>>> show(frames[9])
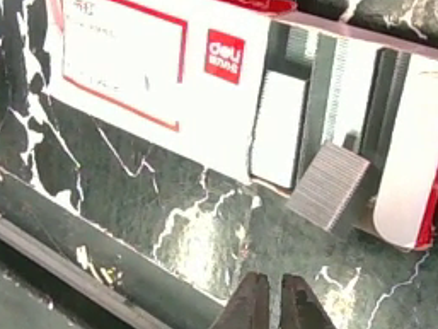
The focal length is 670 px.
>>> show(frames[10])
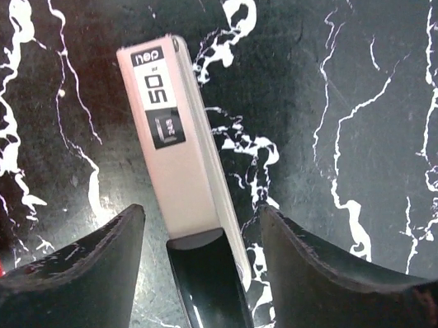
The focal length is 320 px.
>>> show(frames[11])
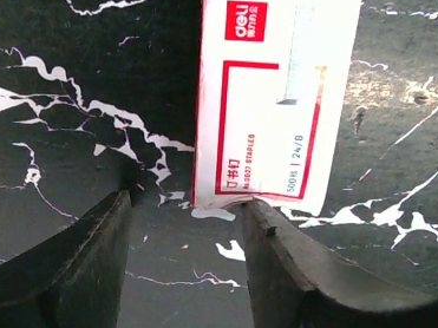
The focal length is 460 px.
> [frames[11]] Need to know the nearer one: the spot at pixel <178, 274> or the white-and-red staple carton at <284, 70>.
The white-and-red staple carton at <284, 70>
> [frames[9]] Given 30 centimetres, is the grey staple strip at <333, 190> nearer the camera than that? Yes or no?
Yes
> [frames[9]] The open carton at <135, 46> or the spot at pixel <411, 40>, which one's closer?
The spot at pixel <411, 40>
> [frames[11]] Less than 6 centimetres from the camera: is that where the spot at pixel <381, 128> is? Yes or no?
No
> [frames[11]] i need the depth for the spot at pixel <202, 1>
12.2 centimetres
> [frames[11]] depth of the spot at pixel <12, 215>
15.8 centimetres
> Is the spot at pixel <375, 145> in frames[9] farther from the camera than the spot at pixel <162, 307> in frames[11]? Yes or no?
No
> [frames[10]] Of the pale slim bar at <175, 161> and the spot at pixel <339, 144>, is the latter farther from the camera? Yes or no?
Yes
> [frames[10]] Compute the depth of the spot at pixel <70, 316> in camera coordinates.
6.5 centimetres
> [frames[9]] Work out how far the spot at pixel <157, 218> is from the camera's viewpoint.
19.3 centimetres
